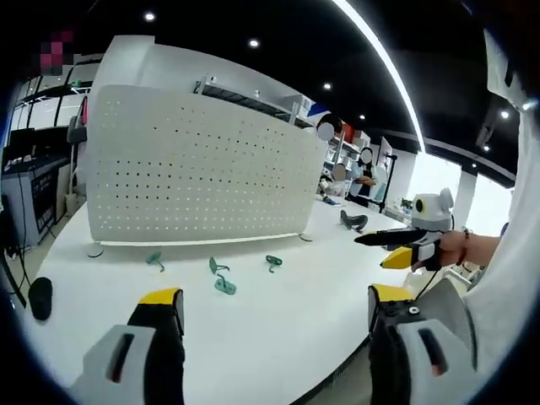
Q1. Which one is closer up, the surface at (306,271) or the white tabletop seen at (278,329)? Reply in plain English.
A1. In this photo, of the surface at (306,271) and the white tabletop seen at (278,329), the one closer to the camera is the white tabletop seen at (278,329).

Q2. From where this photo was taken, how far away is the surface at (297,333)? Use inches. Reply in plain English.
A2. The distance from the camera to the surface at (297,333) is 9.7 in.

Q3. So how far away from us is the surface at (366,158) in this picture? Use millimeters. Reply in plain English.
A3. The z-distance from the camera to the surface at (366,158) is 2430 mm.

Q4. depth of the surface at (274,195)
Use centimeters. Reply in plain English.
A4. The estimated depth of the surface at (274,195) from the camera is 54.5 cm.

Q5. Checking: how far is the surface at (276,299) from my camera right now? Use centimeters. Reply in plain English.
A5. From the viewpoint of this photo, the surface at (276,299) is 32.6 cm away.

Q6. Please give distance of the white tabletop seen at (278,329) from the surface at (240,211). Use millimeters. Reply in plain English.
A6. As the crow flies, the white tabletop seen at (278,329) to the surface at (240,211) is 327 mm.

